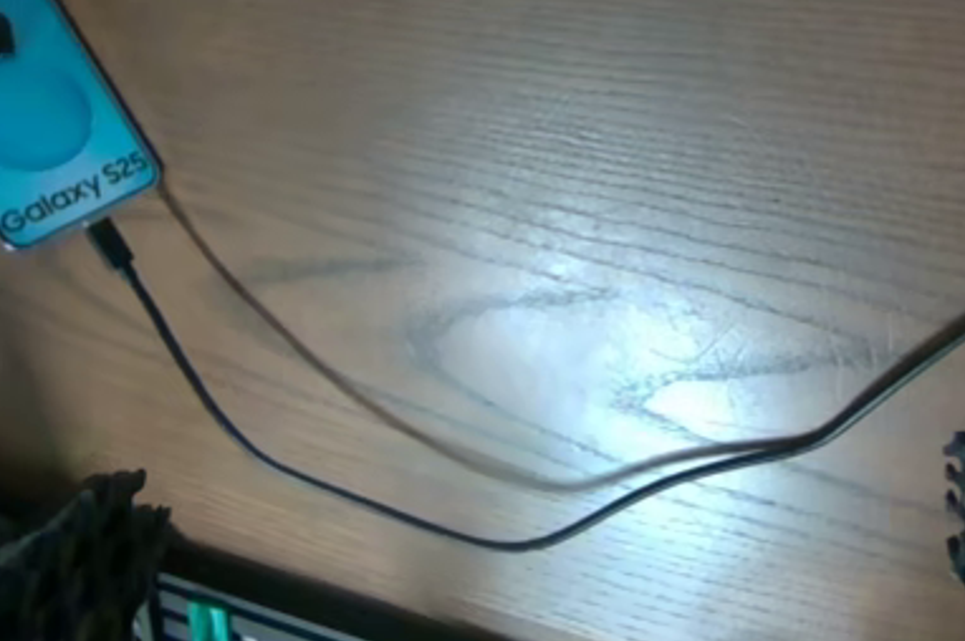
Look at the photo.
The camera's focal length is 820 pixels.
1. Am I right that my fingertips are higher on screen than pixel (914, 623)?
Yes.
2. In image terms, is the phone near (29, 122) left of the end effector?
Yes.
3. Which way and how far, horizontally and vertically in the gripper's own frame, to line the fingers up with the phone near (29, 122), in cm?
Left 20.6 cm, down 3.5 cm.
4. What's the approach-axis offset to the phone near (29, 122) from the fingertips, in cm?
25.3 cm.
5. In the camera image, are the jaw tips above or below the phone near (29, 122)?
Below.
